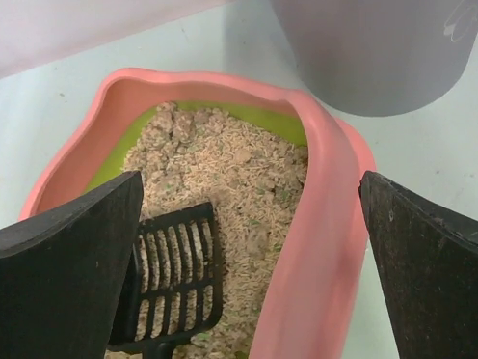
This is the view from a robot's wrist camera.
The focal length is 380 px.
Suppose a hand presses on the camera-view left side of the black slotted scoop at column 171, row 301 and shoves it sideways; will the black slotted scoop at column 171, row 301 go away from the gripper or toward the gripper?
toward the gripper
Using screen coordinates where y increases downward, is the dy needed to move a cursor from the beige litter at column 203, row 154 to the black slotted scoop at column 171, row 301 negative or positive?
positive
